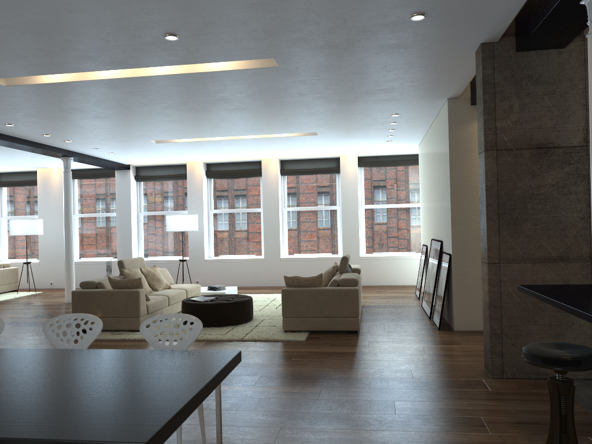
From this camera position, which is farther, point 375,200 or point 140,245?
point 140,245

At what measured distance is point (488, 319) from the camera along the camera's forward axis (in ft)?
15.1

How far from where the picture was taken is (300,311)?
21.8 ft

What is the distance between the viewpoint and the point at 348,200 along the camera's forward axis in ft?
38.6

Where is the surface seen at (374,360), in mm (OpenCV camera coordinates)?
(805, 1423, 5268)

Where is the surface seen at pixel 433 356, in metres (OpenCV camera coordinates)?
(1.44, 1.41, 5.37)

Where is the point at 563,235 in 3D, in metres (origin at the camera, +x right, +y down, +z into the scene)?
(2.34, 0.12, 4.48)

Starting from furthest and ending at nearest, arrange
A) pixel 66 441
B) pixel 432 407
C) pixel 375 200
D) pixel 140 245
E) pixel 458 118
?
pixel 140 245
pixel 375 200
pixel 458 118
pixel 432 407
pixel 66 441

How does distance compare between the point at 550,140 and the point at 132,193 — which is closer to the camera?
the point at 550,140

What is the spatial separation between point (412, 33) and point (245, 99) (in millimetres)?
2613

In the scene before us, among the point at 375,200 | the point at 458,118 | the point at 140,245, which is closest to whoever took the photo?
the point at 458,118

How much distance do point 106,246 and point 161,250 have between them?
146 centimetres

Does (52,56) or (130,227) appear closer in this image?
(52,56)

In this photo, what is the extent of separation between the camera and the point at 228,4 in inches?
144

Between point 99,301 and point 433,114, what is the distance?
5.45m

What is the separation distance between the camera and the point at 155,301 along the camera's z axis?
7.49m

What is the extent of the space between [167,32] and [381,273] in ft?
28.0

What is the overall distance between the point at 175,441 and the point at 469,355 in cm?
327

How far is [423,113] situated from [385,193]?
15.2 feet

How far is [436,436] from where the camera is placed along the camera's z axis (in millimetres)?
3348

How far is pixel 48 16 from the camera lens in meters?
3.79

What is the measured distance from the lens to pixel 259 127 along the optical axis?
8.19m

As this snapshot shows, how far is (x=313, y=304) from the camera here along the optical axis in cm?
662
